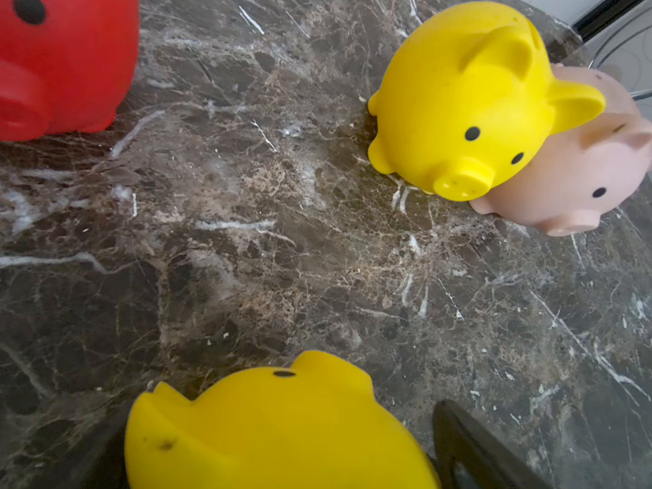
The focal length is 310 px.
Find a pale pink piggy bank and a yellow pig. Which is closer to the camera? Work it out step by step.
Pale pink piggy bank: at (590, 165), depth ≈ 20.0 cm
Yellow pig: at (469, 104), depth ≈ 16.7 cm
Comparison: 16.7 < 20.0
Closer to the camera: yellow pig
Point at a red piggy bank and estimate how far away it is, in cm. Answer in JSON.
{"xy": [6, 55], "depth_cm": 9.3}
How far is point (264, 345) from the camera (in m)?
0.17
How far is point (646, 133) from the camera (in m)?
0.18
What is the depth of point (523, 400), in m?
0.23
